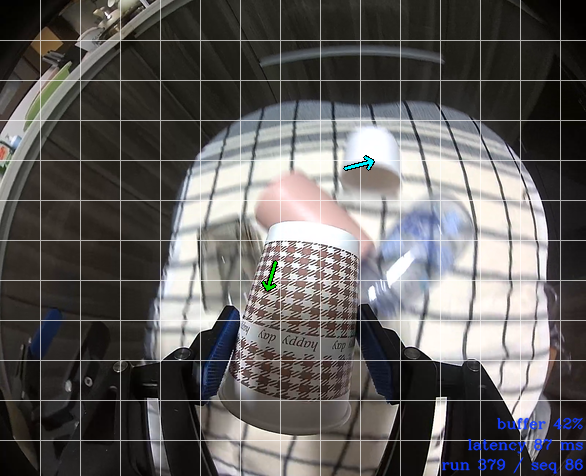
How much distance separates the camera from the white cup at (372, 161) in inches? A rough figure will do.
8
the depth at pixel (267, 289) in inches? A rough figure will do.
4
